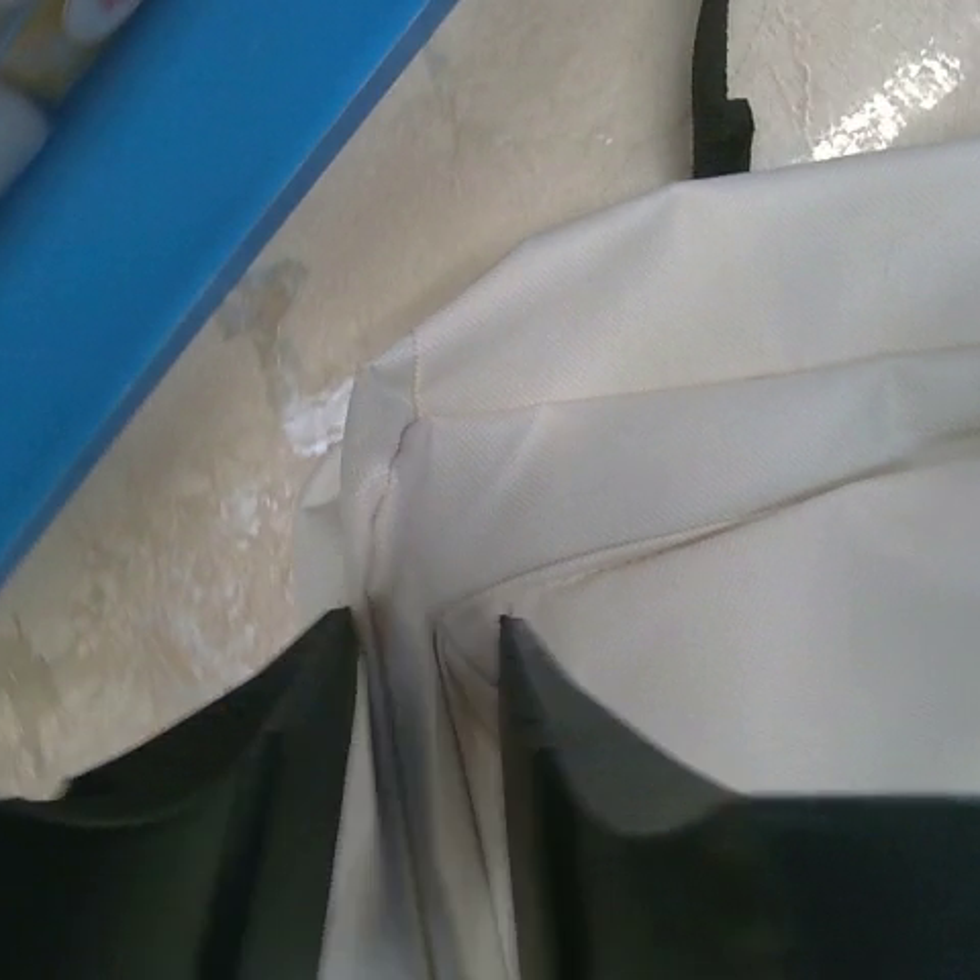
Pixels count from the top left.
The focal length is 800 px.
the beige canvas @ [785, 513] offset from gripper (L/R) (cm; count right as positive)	7.6
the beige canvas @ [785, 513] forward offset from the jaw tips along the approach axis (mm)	31
